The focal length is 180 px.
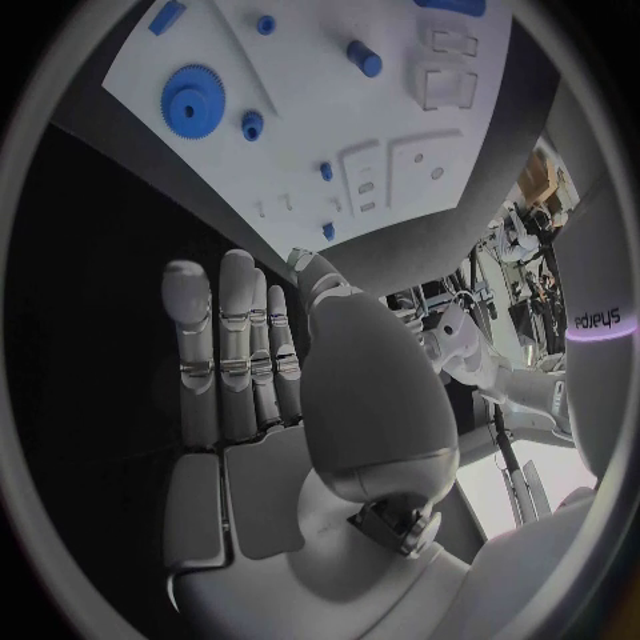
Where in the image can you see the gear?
(195,98)

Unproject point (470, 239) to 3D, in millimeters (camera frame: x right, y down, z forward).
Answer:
(470, -196, 405)

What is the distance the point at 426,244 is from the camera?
1.363 feet

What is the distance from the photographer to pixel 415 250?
1.424 ft

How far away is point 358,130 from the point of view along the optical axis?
0.157 m

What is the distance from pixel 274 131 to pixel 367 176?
0.434 ft

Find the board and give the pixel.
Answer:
(334, 120)

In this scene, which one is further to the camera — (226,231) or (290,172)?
(226,231)

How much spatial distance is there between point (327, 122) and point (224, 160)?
118 mm

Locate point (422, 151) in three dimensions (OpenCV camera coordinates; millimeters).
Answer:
(142, -180, 174)

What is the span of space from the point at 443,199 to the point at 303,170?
0.869 ft

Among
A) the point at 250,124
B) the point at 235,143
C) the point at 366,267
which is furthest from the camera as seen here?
the point at 366,267

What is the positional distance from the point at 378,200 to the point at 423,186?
0.082 metres

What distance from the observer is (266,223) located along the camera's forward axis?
0.266m

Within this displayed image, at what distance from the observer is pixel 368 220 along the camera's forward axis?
0.987 ft

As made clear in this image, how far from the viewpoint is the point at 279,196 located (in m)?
0.227

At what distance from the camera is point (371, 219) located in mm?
298

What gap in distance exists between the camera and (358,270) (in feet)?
1.592

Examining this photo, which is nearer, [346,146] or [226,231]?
[346,146]
